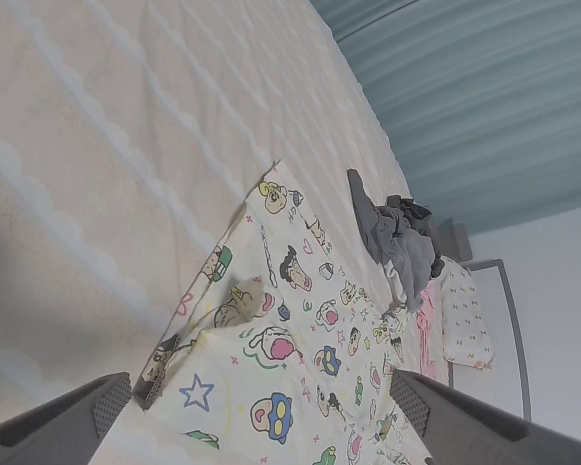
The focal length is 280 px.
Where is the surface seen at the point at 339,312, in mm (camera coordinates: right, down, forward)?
(71, 115, 392)

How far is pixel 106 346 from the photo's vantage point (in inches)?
5.29

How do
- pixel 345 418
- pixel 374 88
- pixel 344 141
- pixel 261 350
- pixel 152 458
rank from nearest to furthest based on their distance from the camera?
pixel 152 458
pixel 261 350
pixel 345 418
pixel 344 141
pixel 374 88

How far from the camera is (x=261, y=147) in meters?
0.337

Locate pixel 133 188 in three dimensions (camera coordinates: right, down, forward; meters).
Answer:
(-0.113, -0.033, 0.180)

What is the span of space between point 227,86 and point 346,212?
1.032 feet

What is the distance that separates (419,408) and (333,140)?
562 mm

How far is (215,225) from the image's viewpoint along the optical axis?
24.3cm

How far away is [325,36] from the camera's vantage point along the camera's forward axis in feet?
2.931

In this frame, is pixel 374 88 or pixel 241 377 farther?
pixel 374 88

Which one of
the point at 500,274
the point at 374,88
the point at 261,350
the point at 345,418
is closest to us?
the point at 261,350

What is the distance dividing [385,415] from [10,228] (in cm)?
57.5

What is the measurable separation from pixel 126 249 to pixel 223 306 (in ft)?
0.292

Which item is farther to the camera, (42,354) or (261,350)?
(261,350)

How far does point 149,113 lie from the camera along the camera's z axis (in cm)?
20.8

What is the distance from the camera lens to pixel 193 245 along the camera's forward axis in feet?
0.709

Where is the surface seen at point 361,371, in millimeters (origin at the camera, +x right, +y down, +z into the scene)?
(122, 229, 426)

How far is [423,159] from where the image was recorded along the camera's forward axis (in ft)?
5.368

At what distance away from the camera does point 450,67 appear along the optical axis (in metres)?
1.198

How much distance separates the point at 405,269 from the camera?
2.086 feet

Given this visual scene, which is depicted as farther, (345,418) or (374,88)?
(374,88)

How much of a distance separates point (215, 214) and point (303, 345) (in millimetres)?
166

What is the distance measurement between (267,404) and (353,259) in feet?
1.098
